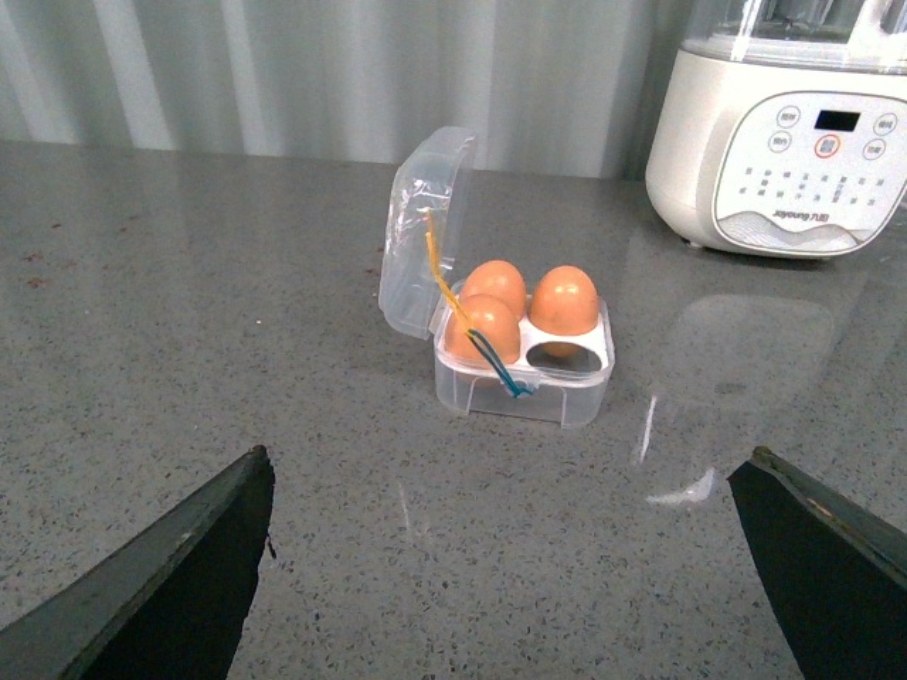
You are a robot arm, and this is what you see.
1. Is the fingertip distance to the box @ (525, 371) shorter than 300 mm?
Yep.
